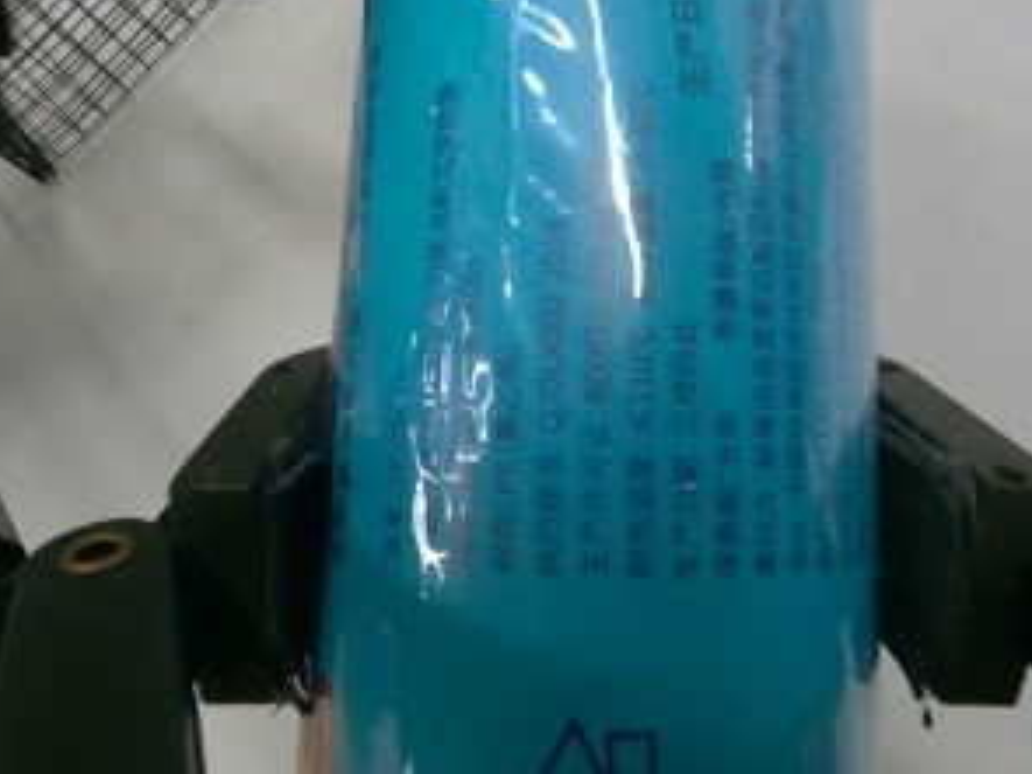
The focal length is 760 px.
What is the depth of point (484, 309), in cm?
6.5
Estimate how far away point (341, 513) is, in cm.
7.2
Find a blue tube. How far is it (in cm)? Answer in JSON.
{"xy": [599, 614], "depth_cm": 6.2}
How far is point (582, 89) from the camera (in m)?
0.066
